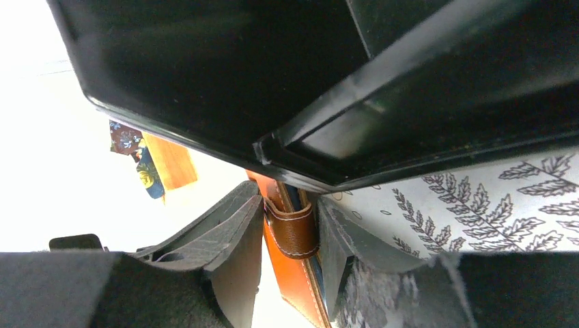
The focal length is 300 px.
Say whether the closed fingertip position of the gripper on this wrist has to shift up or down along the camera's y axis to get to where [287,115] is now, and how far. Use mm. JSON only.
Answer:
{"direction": "up", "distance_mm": 32}

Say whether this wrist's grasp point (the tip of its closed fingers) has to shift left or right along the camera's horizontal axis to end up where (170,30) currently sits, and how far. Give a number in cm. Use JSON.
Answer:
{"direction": "left", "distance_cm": 2.8}

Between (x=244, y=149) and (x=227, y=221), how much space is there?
0.137 feet

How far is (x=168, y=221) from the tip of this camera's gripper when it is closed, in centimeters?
58.3

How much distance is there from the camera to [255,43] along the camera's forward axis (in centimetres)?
7.8

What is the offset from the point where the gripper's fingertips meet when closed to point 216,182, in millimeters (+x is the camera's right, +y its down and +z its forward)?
(-85, -1, 188)

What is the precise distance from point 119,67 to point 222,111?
23 millimetres

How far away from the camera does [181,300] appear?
50 millimetres

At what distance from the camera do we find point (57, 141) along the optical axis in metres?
0.583

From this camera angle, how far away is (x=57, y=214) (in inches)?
22.31

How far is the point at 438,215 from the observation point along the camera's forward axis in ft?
0.307

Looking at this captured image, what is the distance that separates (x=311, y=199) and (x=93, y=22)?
10.1cm

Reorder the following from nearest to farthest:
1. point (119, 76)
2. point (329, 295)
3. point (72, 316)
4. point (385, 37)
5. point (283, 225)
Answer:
point (72, 316)
point (119, 76)
point (385, 37)
point (329, 295)
point (283, 225)

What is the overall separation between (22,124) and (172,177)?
1.320ft

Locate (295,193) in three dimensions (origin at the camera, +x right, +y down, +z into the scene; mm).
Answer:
(2, 11, 131)

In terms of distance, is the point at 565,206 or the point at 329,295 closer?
the point at 565,206

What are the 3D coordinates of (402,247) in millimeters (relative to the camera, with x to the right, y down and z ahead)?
(42, 30, 113)

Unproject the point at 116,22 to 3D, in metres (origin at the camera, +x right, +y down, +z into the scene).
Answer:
(-0.038, -0.031, 0.063)

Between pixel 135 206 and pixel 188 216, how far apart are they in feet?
0.384

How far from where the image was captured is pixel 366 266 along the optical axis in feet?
0.199

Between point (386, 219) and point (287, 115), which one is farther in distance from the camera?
point (386, 219)

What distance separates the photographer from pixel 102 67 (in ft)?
0.202

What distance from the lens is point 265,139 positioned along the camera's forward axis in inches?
2.83

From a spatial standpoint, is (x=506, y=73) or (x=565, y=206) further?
(x=565, y=206)

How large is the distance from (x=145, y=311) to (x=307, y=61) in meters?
0.070

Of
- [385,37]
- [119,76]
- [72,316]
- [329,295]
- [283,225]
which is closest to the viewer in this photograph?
[72,316]

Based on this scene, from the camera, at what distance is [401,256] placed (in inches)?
2.94
